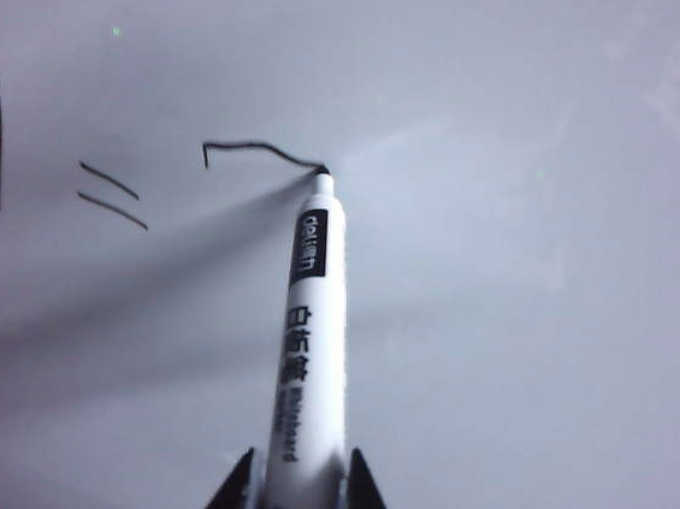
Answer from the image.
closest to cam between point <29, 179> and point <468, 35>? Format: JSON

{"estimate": "point <468, 35>"}

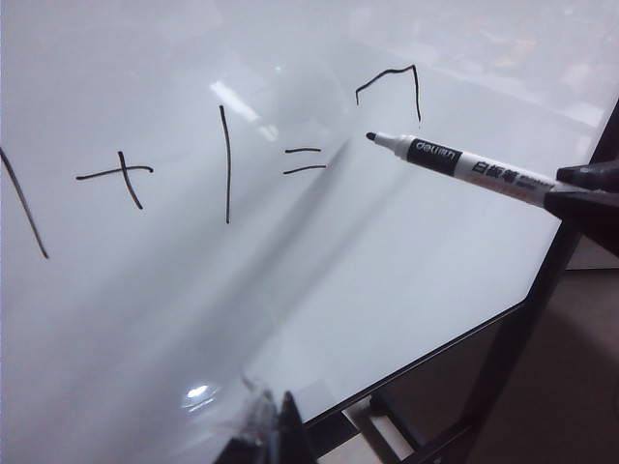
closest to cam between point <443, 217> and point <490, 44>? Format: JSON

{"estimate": "point <490, 44>"}

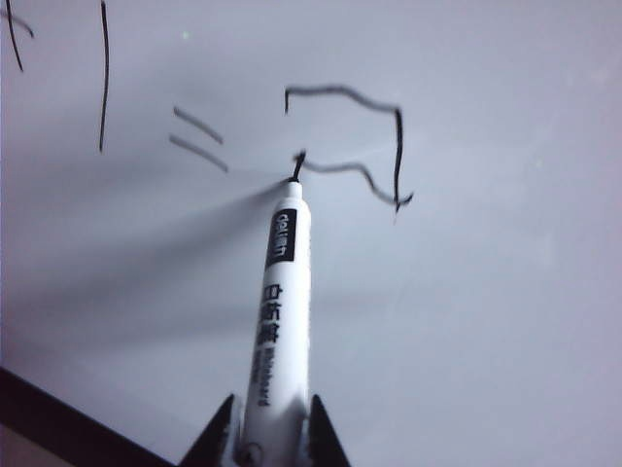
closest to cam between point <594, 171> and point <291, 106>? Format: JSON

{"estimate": "point <594, 171>"}

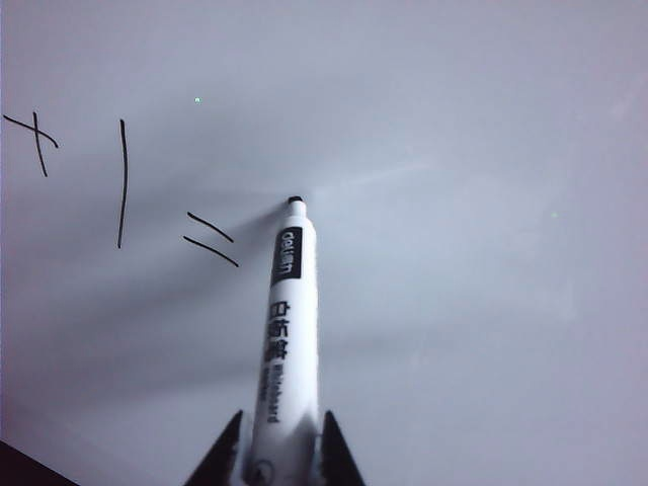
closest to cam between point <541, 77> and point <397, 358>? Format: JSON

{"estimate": "point <541, 77>"}

